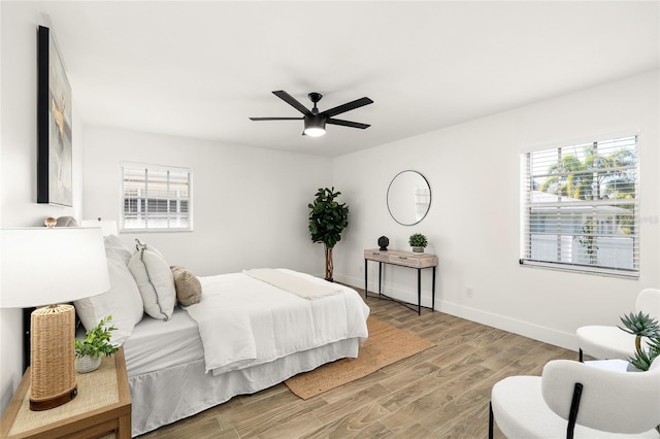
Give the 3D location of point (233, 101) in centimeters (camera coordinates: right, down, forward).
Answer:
(-103, -126, 325)

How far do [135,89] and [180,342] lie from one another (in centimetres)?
245

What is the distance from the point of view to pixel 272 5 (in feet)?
5.89

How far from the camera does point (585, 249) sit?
3.05 metres

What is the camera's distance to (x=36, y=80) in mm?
1634

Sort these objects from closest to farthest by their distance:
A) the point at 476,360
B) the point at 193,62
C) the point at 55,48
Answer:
the point at 55,48, the point at 193,62, the point at 476,360

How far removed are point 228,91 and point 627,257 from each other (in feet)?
13.3

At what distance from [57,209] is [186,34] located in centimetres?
152

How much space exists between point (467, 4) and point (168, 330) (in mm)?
2755

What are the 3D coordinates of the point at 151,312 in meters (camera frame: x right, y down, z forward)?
(-1.25, 0.65, 2.12)

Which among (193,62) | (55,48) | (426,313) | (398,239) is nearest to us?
(55,48)

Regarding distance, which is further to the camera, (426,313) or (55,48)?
(426,313)

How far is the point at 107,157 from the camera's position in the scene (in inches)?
164

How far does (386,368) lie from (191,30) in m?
3.05

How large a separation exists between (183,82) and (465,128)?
3.34 m

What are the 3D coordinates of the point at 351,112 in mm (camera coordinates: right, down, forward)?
(253, -1276, 3631)

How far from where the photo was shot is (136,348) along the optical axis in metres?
1.88

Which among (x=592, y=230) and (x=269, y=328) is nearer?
(x=269, y=328)

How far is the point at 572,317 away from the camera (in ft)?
9.99

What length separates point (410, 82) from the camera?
2.81 metres

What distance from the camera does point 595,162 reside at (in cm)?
297

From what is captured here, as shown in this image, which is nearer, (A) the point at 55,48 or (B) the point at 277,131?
(A) the point at 55,48

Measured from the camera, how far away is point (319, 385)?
2412mm
